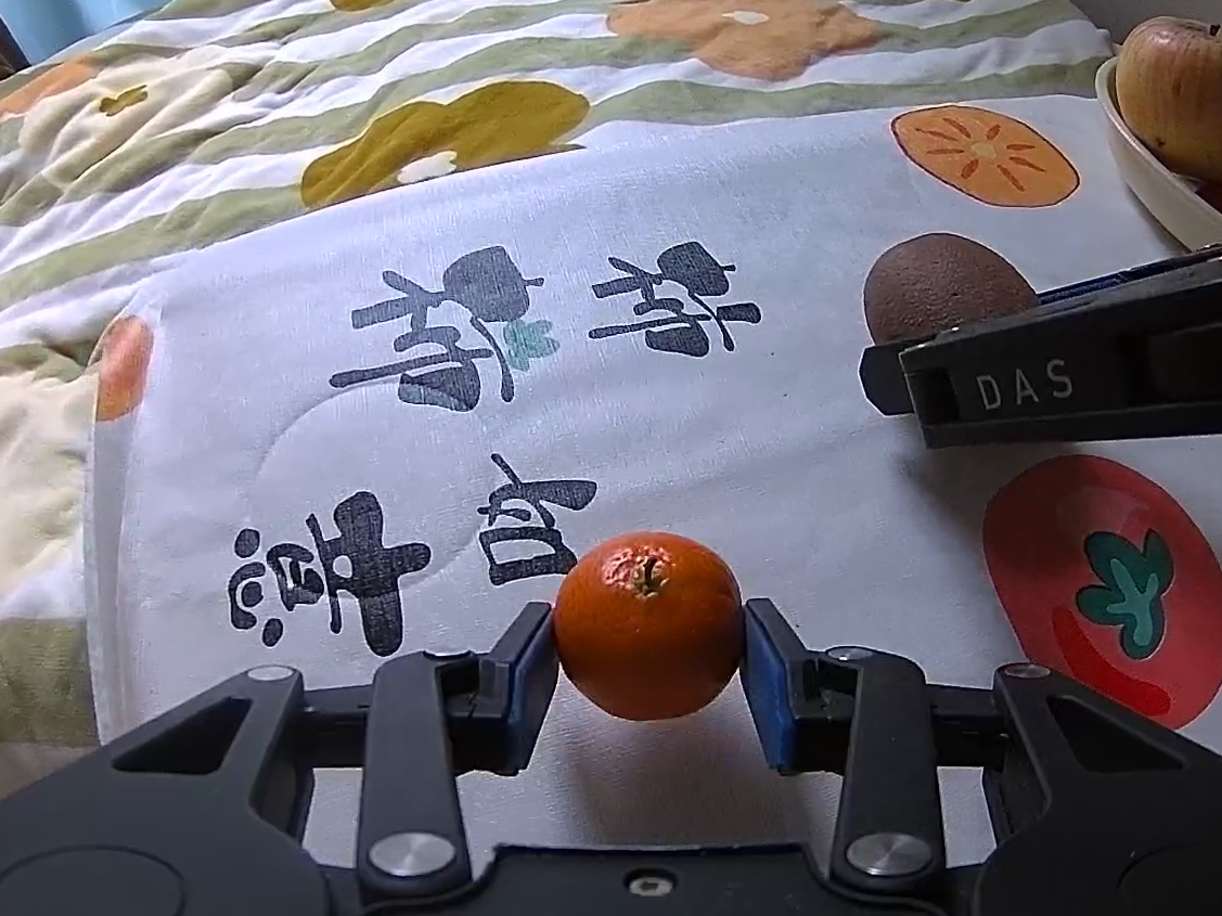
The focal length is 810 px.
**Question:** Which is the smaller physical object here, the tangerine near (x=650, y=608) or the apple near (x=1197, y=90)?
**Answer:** The tangerine

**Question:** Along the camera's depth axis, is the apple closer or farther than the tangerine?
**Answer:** Farther

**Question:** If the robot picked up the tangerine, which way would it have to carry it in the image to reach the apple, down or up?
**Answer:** Up

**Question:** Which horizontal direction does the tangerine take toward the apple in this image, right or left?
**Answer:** Right

